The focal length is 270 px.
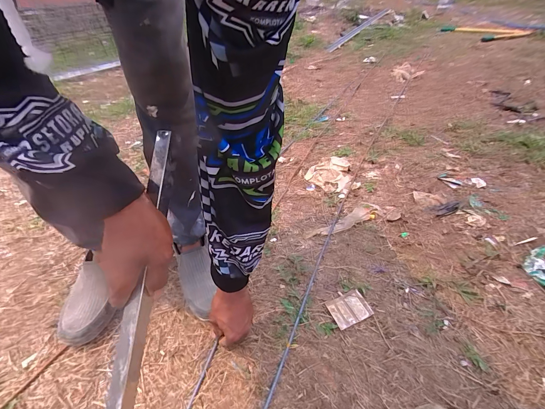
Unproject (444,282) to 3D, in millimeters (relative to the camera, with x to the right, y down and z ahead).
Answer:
(382, 173, 589)

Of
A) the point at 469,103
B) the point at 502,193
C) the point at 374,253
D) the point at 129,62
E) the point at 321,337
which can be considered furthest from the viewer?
the point at 469,103

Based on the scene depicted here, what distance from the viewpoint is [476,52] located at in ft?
6.735

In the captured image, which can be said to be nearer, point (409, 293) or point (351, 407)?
point (351, 407)

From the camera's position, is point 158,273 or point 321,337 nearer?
point 158,273

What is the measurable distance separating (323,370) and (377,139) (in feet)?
2.983

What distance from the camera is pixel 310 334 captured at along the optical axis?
521 millimetres

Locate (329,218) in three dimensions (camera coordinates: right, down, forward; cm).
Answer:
(16.5, 3.9, 77.0)

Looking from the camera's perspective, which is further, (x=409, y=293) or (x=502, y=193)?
(x=502, y=193)

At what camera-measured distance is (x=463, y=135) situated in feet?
3.852

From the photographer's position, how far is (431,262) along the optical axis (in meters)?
0.640

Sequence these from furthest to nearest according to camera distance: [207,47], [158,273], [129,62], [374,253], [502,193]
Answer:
1. [502,193]
2. [374,253]
3. [129,62]
4. [158,273]
5. [207,47]

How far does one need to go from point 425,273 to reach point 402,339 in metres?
0.178

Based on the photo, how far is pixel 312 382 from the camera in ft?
1.491

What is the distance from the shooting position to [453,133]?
124.6cm

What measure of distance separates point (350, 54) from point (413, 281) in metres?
1.979

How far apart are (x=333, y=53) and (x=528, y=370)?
95.51 inches

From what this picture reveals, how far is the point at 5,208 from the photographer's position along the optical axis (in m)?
0.779

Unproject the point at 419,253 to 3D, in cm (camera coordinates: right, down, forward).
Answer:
(36.9, 12.3, 66.8)

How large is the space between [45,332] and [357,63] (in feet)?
6.981

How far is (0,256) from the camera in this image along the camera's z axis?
0.656 metres

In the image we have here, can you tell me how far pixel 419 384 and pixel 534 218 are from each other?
629 mm

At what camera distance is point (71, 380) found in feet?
1.542
